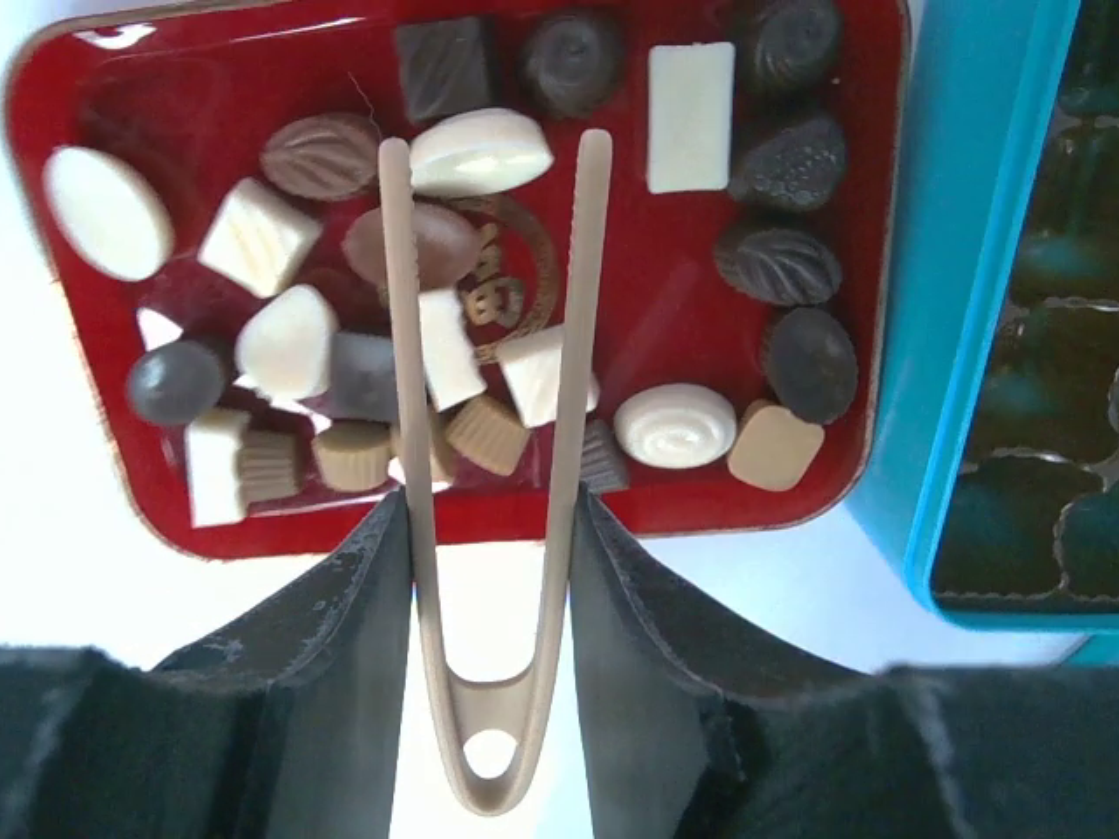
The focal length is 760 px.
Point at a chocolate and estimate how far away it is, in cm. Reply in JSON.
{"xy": [317, 158], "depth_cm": 20.5}
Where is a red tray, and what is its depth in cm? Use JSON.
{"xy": [163, 86], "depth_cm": 21.2}
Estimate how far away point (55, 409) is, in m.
0.258
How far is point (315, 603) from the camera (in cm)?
8.9
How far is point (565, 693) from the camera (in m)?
0.302
